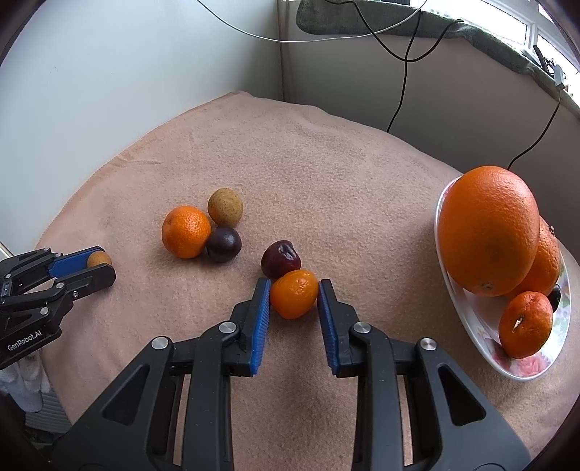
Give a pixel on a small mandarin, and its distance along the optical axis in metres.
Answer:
[294, 294], 0.111 metres

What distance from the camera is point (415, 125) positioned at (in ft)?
1.031

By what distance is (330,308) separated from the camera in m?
0.092

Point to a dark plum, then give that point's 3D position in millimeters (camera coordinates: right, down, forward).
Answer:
(280, 259), at (-6, 18, 129)

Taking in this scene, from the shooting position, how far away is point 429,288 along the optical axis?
12.6 centimetres

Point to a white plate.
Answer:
[482, 337]

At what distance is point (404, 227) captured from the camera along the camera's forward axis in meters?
0.156

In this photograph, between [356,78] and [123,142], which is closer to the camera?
[123,142]

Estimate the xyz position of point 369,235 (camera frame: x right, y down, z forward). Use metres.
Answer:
(0.056, 0.005, 0.154)

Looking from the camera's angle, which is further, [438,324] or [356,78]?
[356,78]

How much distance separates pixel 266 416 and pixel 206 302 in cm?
7.8

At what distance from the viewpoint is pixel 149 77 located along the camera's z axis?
21.4 cm

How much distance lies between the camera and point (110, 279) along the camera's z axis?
12.6 cm

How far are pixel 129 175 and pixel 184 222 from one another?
0.167 m

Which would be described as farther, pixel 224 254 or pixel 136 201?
pixel 136 201

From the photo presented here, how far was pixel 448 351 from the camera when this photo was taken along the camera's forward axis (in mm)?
98

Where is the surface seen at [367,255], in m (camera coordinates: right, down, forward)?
(0.052, 0.018, 0.145)

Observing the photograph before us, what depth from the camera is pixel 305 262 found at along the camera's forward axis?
0.474 feet

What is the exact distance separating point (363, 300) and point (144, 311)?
0.473 feet

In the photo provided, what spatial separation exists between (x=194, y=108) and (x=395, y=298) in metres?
0.380
